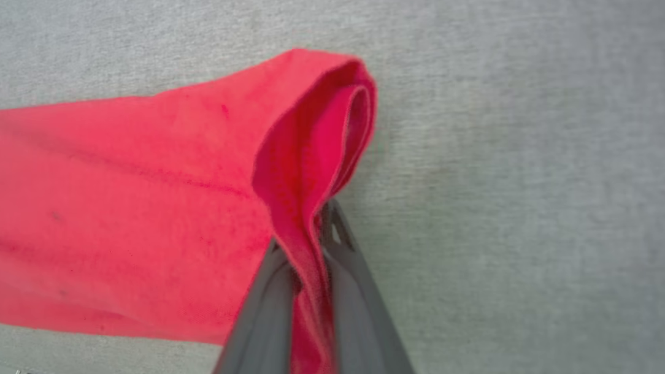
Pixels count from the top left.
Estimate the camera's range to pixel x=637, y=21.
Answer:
About 4.6in.
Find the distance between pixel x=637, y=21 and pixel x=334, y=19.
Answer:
Around 4.7in.
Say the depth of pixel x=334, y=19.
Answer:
I'd estimate 5.3in.
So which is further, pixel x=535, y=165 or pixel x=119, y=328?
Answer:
Probably pixel x=119, y=328.
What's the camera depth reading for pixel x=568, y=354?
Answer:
The camera is 4.9in from pixel x=568, y=354.
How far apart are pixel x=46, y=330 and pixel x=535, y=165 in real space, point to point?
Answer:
Best guess: 11.3in.
